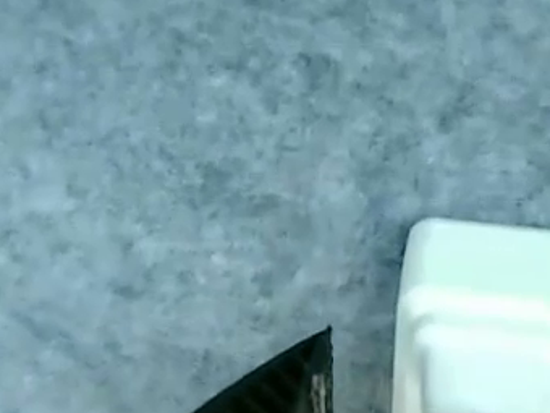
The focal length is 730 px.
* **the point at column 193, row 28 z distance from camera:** 11 cm.
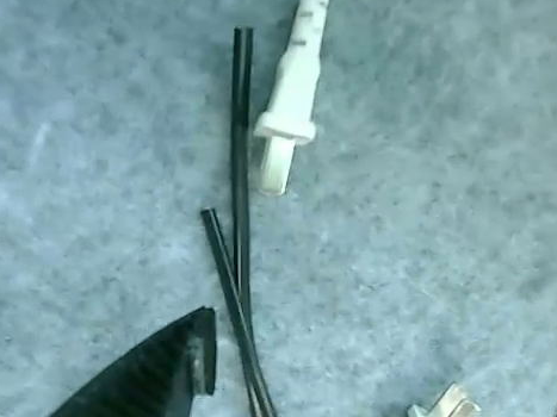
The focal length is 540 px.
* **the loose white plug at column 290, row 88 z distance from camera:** 15 cm.
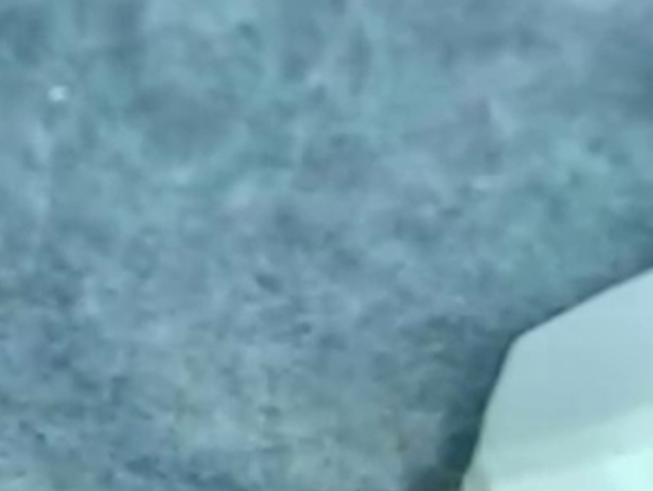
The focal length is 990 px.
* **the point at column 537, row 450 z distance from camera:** 7 cm.
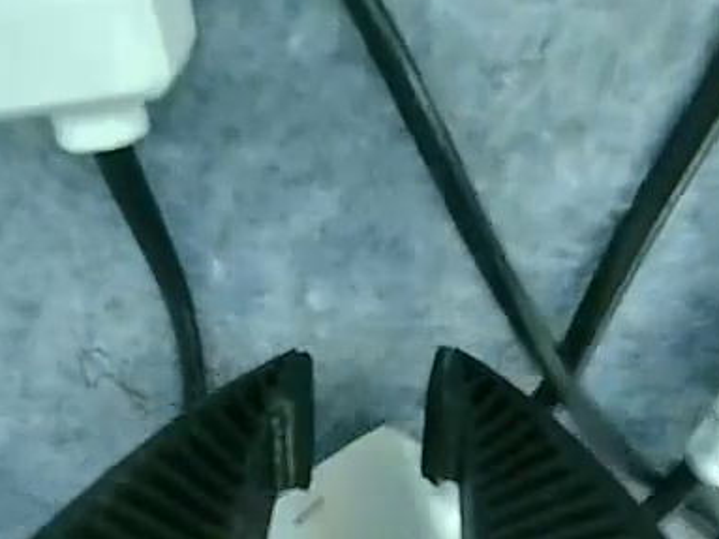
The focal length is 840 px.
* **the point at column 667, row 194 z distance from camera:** 13 cm.
